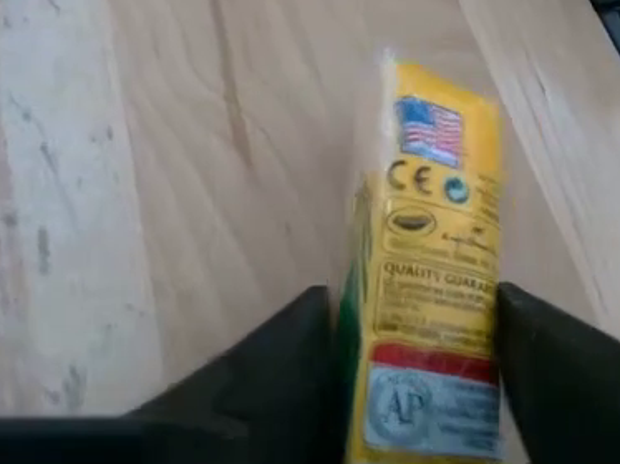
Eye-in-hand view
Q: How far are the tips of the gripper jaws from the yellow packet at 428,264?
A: 1.9 cm
